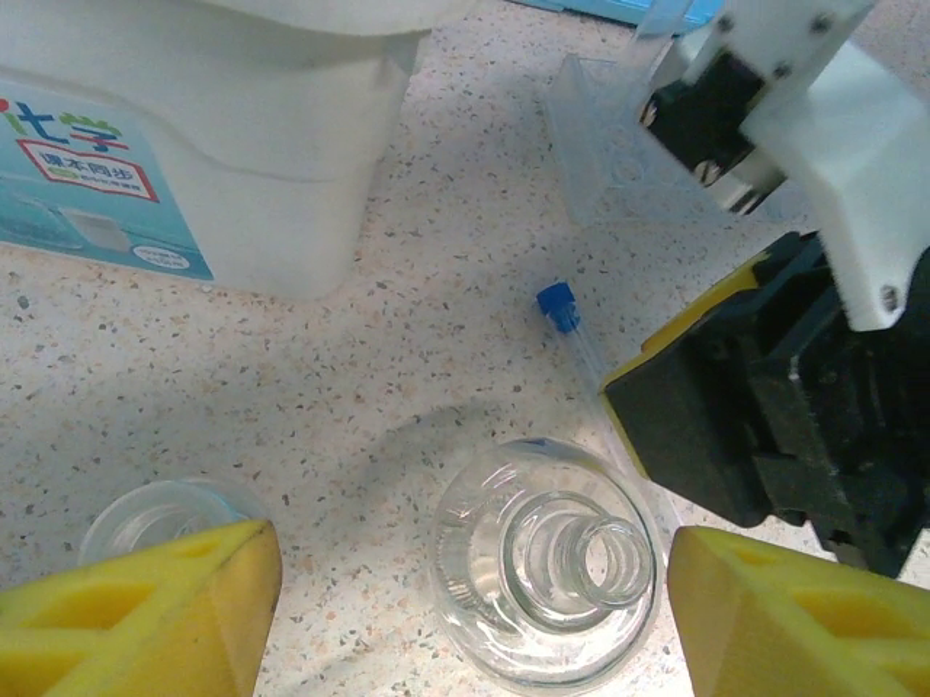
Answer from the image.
Prompt: How far should the end effector advance along its axis to be level with the white bin at (211, 129)? [mm]
Response: 62 millimeters.

Prompt: Move the end effector until it points at the white bin at (211, 129) — how far in each direction, sideways and vertical? [mm]
Response: Left by 58 millimeters, then up by 59 millimeters.

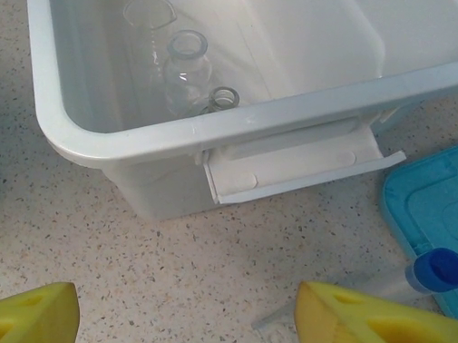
Prompt: How far should the end effector advance along its axis to be level with the white bin at (331, 37)? [mm]
Response: 243 millimeters.

Prompt: Move the end effector until it points at the white bin at (331, 37) — how far in each direction, sideways and vertical? [mm]
Response: Right by 122 millimeters, then up by 40 millimeters.

